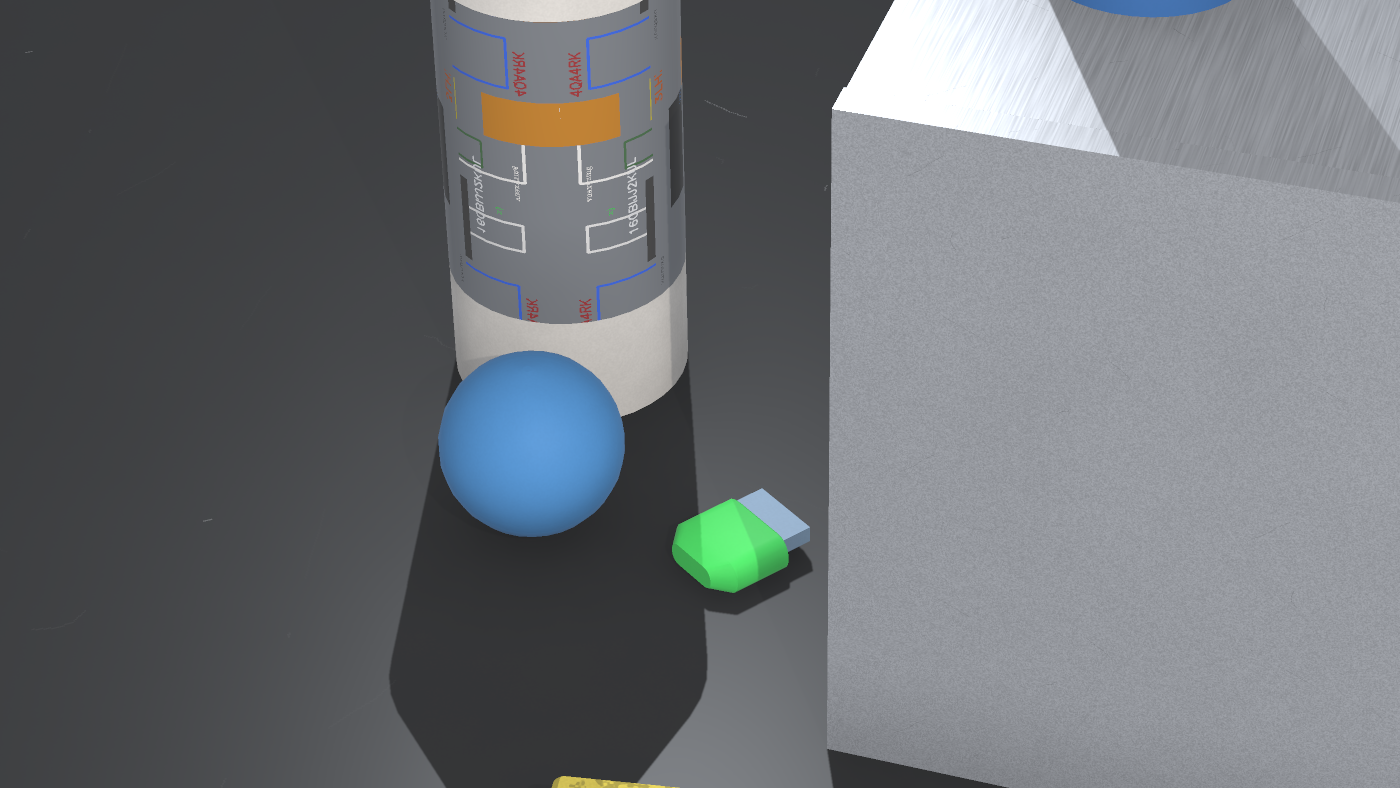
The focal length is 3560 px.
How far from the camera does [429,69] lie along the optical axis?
1.306 meters

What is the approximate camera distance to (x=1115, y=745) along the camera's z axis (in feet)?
3.210

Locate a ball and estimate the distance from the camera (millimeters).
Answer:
(531, 443), 1054 millimeters

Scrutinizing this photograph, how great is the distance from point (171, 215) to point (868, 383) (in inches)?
15.09

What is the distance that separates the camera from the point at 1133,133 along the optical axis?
87.3 centimetres

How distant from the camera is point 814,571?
3.533 feet

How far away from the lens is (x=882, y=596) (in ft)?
3.194

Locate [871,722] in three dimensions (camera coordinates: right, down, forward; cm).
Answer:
(4.8, 9.3, 100.3)

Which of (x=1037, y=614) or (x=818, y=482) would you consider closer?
(x=1037, y=614)

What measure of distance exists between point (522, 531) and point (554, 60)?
0.142 meters

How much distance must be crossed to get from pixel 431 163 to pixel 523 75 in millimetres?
204

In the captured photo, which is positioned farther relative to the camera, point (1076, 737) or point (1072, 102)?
point (1076, 737)

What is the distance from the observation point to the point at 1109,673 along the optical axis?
0.964 metres

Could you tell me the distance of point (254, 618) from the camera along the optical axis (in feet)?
3.490

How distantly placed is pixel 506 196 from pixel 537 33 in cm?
6.1

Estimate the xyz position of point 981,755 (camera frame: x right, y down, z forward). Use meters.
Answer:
(0.079, 0.101, 0.997)

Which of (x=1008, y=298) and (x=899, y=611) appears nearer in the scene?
(x=1008, y=298)

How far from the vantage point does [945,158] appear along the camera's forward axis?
0.881 meters
